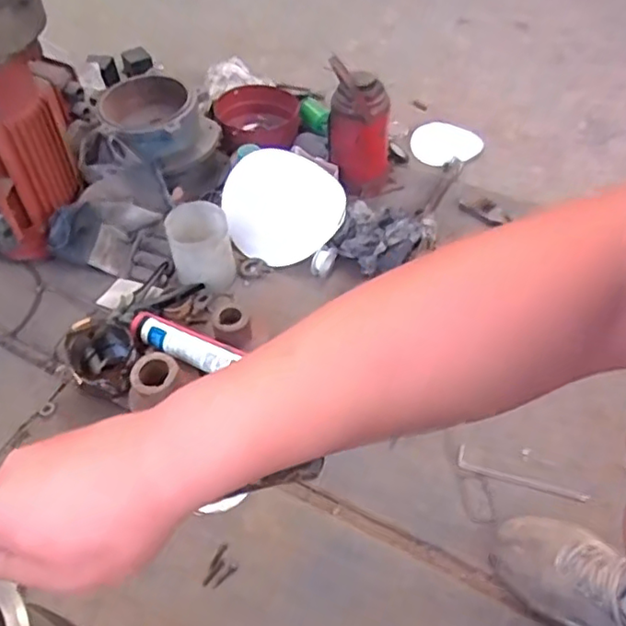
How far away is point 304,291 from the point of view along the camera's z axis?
122.8 centimetres

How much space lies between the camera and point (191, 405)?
0.32m

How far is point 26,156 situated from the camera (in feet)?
3.73

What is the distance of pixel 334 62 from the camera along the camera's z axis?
123.5 cm

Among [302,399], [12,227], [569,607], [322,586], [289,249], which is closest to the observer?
[302,399]

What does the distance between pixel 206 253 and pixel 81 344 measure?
10.73 inches

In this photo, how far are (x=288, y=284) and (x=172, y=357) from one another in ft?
1.02

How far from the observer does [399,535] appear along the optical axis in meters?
0.88

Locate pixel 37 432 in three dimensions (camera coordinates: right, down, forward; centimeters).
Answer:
(-46.0, 19.9, 103.8)

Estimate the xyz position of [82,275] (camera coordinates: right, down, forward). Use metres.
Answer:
(-0.455, -0.074, 1.228)

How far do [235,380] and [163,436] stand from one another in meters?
0.05

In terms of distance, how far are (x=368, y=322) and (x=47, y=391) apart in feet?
3.34

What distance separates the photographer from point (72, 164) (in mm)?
1239

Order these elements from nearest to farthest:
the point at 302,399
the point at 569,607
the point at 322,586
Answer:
1. the point at 302,399
2. the point at 569,607
3. the point at 322,586

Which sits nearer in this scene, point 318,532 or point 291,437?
point 291,437

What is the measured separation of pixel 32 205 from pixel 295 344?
1030mm

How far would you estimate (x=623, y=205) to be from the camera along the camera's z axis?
0.29 meters

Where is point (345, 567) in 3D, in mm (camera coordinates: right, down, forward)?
(45, 348, 851)

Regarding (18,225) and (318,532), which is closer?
(318,532)

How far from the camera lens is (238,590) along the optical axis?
829 mm

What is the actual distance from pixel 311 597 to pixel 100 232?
809 millimetres

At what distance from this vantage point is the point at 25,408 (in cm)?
115.4
